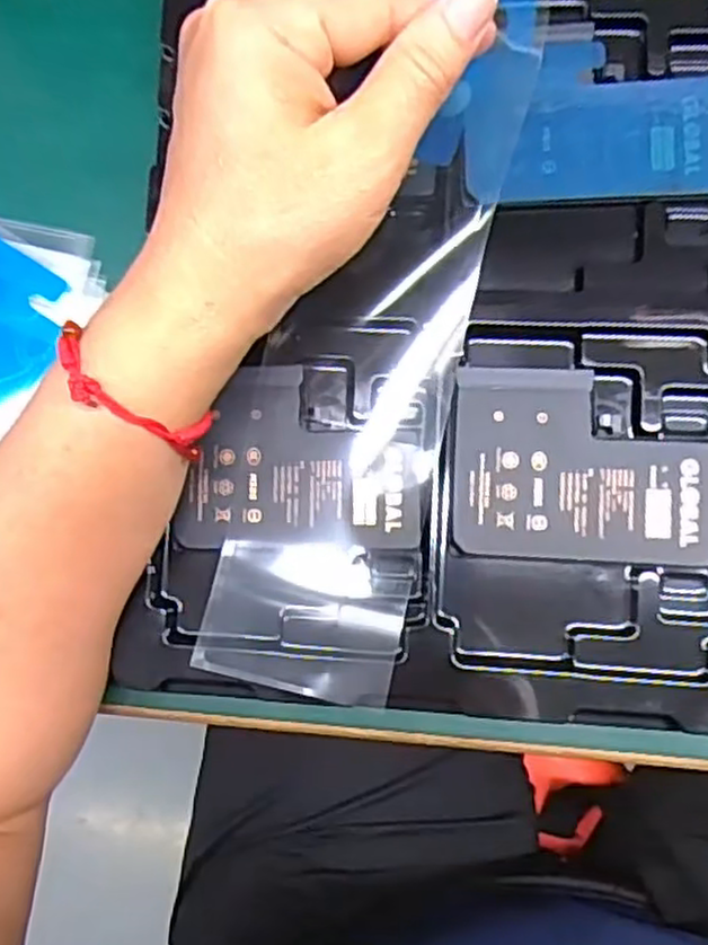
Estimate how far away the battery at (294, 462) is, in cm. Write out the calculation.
Edges: (192, 468), (432, 466)
Actual span ≈ 8.6 cm
Apparent span = sqrt((432 - 192)^2 + (468 - 466)^2) = 240 px
Focal length ≈ 820 px
Depth = focal length * actual span / apparent span = 820 * 8.6 / 240 = 29.4 cm
